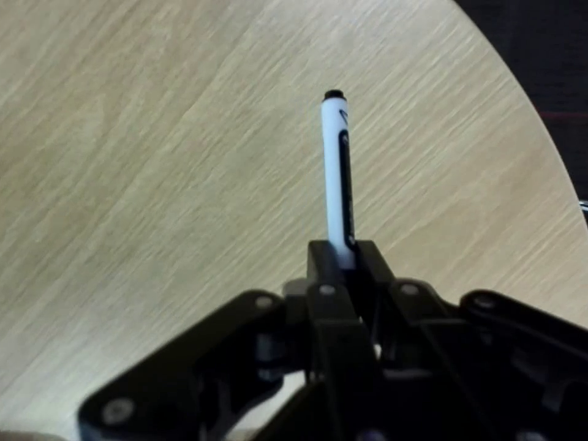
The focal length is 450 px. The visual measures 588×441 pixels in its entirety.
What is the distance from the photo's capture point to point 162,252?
0.828 feet

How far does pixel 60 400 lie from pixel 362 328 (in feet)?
0.810

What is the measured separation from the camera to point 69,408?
10.75 inches

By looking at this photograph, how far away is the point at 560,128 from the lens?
3.792ft

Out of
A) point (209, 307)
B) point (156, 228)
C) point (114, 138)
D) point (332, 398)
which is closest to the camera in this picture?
point (332, 398)

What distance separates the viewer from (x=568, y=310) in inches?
13.00

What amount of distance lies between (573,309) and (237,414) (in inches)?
11.92

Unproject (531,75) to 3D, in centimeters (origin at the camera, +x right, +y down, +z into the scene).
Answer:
(54.6, -33.7, 109.0)

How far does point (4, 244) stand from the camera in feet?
0.760

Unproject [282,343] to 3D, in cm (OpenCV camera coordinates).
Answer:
(-0.3, 3.3, 12.1)

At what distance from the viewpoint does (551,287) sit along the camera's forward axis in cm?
32.0

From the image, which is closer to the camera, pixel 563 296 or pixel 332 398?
pixel 332 398

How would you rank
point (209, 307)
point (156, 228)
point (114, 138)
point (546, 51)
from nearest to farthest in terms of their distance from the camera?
point (114, 138) < point (156, 228) < point (209, 307) < point (546, 51)

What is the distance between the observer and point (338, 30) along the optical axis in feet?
0.764

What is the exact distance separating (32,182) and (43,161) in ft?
0.042

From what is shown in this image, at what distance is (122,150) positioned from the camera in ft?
0.752

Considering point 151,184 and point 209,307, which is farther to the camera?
point 209,307

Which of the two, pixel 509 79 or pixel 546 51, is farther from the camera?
pixel 546 51

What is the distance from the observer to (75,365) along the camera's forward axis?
264 millimetres

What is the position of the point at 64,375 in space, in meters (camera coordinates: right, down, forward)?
(-0.141, 0.095, 0.265)

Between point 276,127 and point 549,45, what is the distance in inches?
42.38

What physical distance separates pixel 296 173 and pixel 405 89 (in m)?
0.074

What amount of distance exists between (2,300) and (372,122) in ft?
0.755
